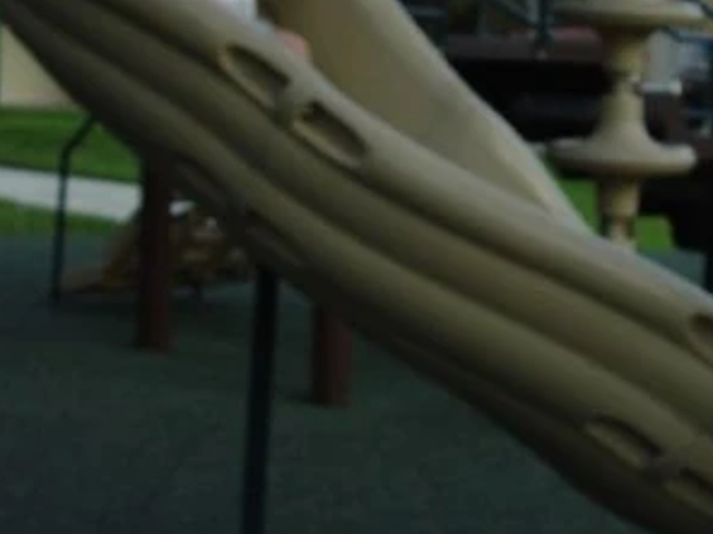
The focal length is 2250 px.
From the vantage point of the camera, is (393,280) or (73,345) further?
(73,345)

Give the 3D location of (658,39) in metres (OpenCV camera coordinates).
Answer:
(1.66, -1.25, 12.26)

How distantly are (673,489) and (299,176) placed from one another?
88 cm

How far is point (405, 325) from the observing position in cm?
410

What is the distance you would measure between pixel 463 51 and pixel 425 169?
410 centimetres

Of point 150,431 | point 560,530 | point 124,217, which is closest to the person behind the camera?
point 560,530

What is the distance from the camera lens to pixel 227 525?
6.15 m

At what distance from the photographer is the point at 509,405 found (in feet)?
13.4

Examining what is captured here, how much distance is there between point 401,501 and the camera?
6.50m

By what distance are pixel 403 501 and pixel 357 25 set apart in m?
1.73

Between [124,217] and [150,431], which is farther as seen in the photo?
[124,217]

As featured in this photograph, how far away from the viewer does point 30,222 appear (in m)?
15.1

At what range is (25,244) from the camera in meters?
13.7

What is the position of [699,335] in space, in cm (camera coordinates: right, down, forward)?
(61, 12, 397)

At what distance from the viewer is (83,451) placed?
7.17 m

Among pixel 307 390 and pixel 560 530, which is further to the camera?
pixel 307 390

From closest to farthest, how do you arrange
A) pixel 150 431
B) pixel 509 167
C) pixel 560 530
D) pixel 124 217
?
pixel 509 167 < pixel 560 530 < pixel 150 431 < pixel 124 217

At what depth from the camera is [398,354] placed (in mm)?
4216

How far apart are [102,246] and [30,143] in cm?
1001

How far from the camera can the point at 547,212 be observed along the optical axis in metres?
4.45

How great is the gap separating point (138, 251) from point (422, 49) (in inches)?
200

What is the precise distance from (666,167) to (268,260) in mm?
3098

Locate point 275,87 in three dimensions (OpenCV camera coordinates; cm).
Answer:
(-15, -33, 411)
